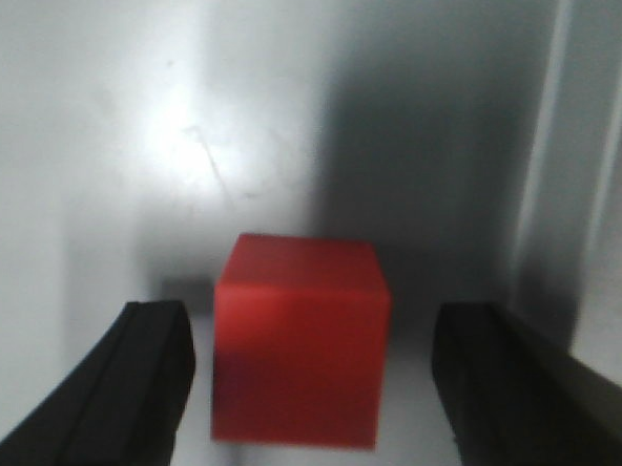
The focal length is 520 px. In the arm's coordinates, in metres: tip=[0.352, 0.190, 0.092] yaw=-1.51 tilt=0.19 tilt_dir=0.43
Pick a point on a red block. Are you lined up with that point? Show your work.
Red block: pixel (303, 304)
Going straight down, the gripper lands at: (305, 330)
Error right in the image ≈ 0.000 m
Error up in the image ≈ 0.013 m
Image right, in the arm's axes = (cos(yaw), sin(yaw)) = (cos(-1.51), sin(-1.51)) = (0.061, -0.998)
Image up, in the arm's axes = (-sin(yaw), cos(yaw)) = (0.998, 0.061)
Move = error right · image right + error up · image up = 0.000 · (0.061, -0.998) + 0.013 · (0.998, 0.061) = (0.013, 0.001) m
Target = tip + move = (0.352, 0.190) + (0.013, 0.001) = (0.365, 0.191) m
Length of the move = √(0.013² + 0.001²) = 0.013 m
Lined up (within 0.02 m)? 0.013 < 0.02, so yes
